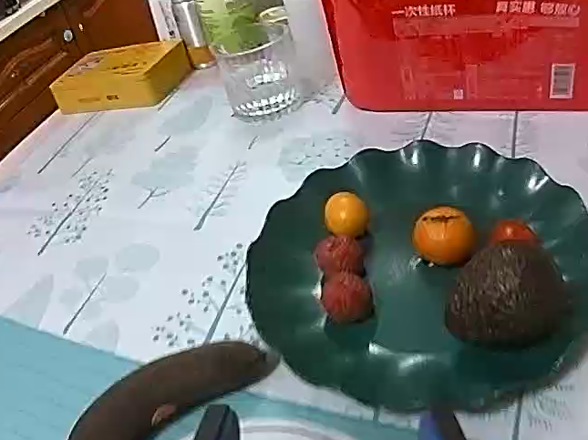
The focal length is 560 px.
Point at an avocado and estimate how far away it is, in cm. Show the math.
Pixel: (510, 294)
Edge pixels: (507, 241), (507, 346)
Apparent size = 346 - 241 = 105 px
Real size ≈ 5.8 cm
Distance from the camera = focal length * real size / apparent size = 560 * 5.8 / 105 = 30.9 cm
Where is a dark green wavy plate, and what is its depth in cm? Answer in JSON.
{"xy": [398, 361], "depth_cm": 33.0}
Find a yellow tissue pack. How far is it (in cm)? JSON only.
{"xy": [125, 76], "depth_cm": 63.2}
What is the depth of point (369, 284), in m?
0.355
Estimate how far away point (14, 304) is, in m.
0.439
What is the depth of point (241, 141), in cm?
54.7
